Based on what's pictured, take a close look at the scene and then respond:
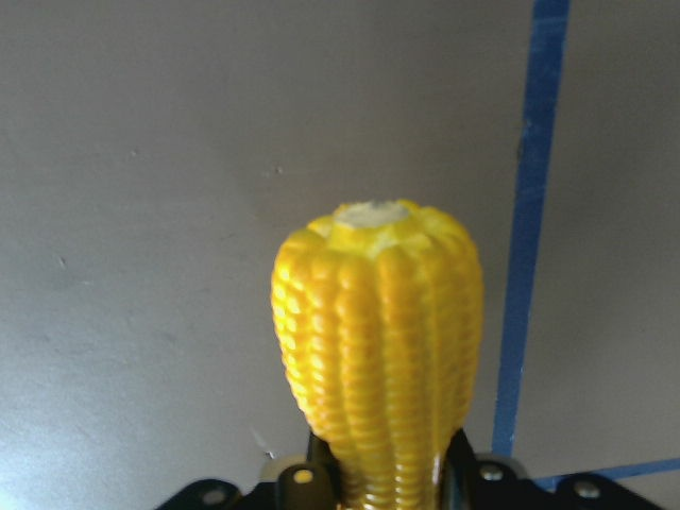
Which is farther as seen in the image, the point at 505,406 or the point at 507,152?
the point at 505,406

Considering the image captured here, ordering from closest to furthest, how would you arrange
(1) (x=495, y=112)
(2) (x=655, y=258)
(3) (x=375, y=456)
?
1. (3) (x=375, y=456)
2. (1) (x=495, y=112)
3. (2) (x=655, y=258)

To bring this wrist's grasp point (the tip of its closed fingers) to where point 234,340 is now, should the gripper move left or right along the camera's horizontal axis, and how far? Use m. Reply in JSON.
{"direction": "left", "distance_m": 0.052}

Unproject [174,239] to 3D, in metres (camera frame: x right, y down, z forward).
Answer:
(-0.054, -0.005, 0.157)

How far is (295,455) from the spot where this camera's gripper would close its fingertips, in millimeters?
69

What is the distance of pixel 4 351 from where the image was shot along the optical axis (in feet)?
0.570

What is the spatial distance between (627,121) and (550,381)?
10.8 cm

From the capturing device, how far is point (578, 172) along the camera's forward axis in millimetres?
156

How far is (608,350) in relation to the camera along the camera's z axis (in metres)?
0.197

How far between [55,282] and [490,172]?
14.5 centimetres

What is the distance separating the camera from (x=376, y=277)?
0.100 m

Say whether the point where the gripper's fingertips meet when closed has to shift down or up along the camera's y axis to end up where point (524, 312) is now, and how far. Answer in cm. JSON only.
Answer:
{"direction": "up", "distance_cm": 3.7}

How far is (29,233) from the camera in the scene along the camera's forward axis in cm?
15.1

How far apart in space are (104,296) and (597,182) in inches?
6.56

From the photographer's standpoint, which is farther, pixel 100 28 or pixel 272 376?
pixel 272 376

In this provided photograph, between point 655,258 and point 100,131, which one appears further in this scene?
point 655,258

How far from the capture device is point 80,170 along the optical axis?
0.143 metres

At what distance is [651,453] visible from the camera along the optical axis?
0.234 m

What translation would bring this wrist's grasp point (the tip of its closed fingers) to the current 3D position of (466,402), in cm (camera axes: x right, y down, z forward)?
(2.0, -2.0, -3.3)

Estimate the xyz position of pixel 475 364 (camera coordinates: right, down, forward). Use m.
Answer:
(0.033, 0.028, 0.124)

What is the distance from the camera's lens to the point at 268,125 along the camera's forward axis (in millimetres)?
141

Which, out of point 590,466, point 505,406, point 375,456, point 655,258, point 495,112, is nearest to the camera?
point 375,456

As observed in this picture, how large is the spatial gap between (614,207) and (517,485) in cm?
10.0

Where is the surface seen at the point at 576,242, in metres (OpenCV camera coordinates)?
(0.080, -0.004, 0.169)

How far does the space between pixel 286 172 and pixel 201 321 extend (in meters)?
0.064

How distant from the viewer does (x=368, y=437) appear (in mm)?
116

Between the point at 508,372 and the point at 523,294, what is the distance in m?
0.039
